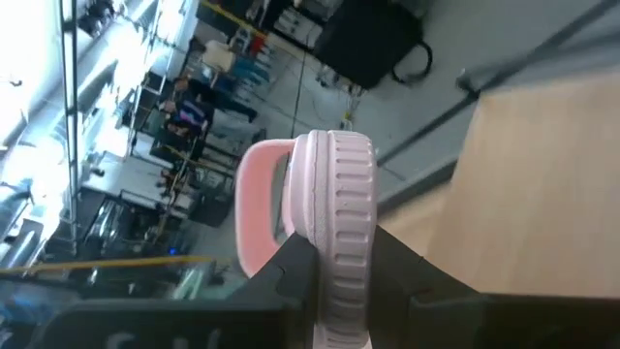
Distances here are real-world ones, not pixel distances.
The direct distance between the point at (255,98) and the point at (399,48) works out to 293cm.
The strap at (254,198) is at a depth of 15cm.
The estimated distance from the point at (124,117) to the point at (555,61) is 484cm.
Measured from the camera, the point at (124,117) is 446cm away.
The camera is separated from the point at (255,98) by 477cm.
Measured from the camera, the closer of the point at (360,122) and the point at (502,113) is the point at (502,113).
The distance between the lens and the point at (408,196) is 54cm.
